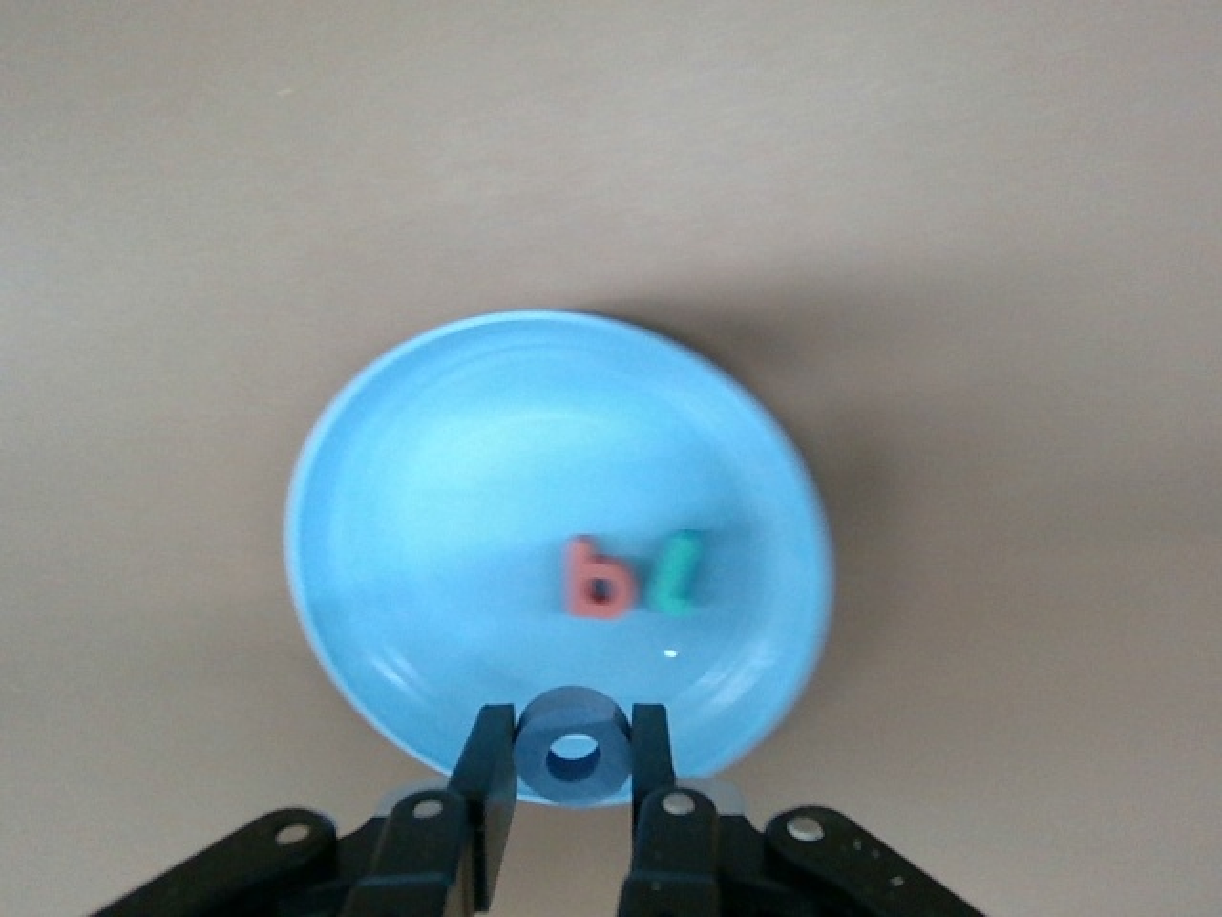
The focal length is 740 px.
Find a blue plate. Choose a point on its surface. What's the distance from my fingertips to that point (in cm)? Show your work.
Where the fingertips would meet: pixel (570, 746), depth ≈ 16.4 cm
Blue plate: pixel (510, 434), depth ≈ 27.0 cm
Forward = object depth - fingertip depth = 27.0 - 16.4 = 10.6 cm
Right of the fingertips ≈ -2.8 cm
Down from the fingertips ≈ -7.4 cm
Straight-line distance = √(forward² + right² + down²) = √(10.6² + (-2.8)² + (-7.4)²) = 13.2 cm
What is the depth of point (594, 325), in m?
0.235
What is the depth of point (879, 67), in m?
0.230
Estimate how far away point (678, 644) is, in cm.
29.0
